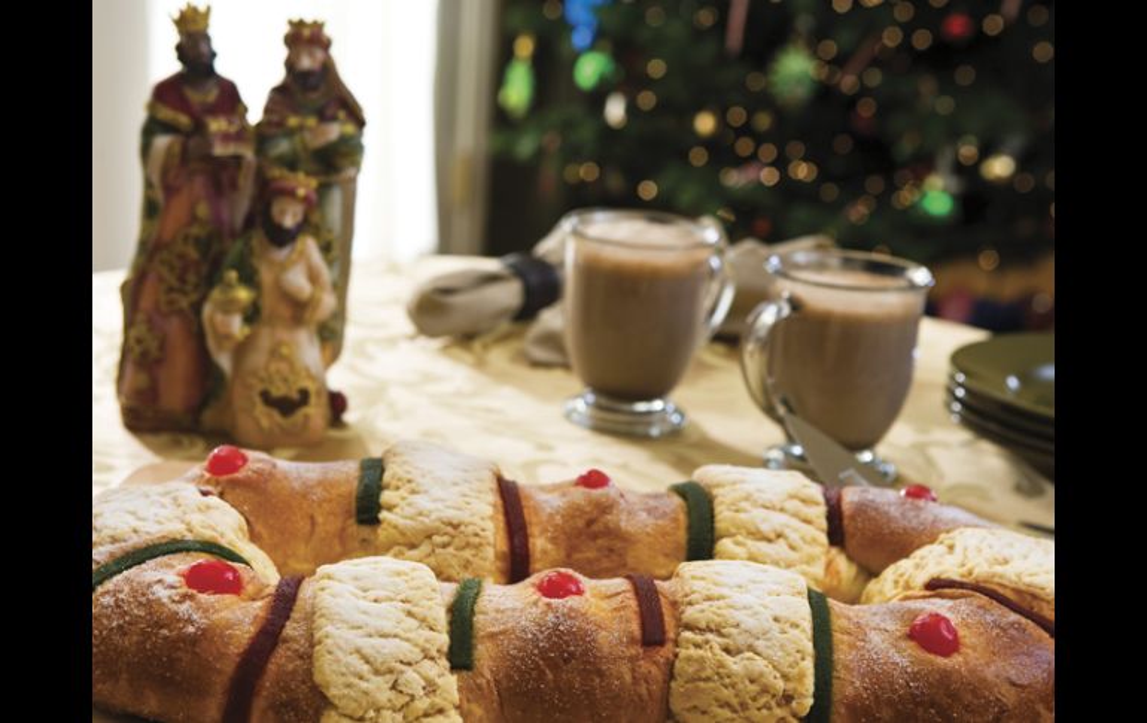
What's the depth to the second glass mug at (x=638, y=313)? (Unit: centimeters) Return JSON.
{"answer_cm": 101.8}
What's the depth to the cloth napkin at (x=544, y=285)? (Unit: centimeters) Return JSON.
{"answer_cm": 119.4}
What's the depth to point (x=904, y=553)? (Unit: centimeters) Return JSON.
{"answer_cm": 77.3}
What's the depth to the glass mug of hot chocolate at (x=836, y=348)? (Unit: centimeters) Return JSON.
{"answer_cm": 96.9}
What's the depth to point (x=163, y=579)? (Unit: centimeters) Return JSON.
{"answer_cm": 69.2}
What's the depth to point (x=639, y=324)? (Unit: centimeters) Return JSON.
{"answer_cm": 101.8}
